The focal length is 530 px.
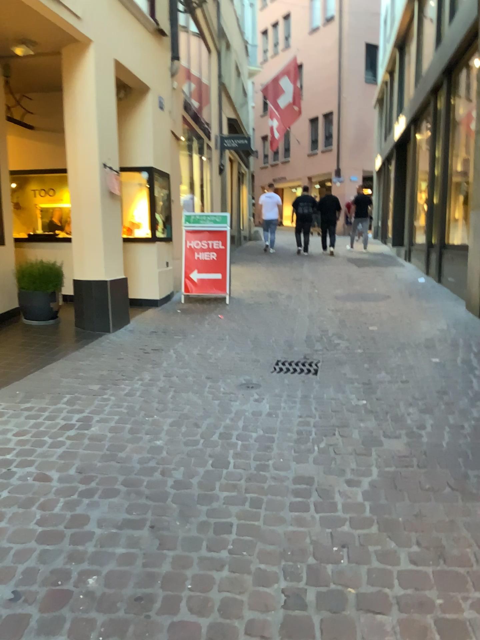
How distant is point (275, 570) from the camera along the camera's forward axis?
187cm

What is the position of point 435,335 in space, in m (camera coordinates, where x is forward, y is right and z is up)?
(4.92, 1.82, -0.20)

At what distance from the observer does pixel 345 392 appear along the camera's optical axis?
11.7 ft

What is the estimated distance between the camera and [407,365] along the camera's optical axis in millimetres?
4062

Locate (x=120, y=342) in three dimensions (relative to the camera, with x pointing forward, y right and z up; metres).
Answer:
(4.90, -1.10, -0.27)

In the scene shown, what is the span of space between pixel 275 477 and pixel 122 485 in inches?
27.8

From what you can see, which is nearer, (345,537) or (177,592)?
(177,592)

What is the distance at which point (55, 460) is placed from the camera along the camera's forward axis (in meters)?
2.65

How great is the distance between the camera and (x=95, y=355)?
4465 millimetres

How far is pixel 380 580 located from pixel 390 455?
92 centimetres

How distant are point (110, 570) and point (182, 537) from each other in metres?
0.30

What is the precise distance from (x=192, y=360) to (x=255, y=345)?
2.35 ft

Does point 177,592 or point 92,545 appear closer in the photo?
point 177,592

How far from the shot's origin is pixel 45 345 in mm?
4734

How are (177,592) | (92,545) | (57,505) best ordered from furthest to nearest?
(57,505), (92,545), (177,592)

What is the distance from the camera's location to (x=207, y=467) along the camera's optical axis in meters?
2.60

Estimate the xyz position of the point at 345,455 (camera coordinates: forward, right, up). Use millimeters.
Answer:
(2676, 535, -717)

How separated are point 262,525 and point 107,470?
2.77ft

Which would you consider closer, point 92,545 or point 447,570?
point 447,570

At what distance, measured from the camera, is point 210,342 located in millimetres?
4914

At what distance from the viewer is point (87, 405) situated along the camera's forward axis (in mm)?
3359

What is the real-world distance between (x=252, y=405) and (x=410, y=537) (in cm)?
152

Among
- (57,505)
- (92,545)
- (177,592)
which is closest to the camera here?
(177,592)
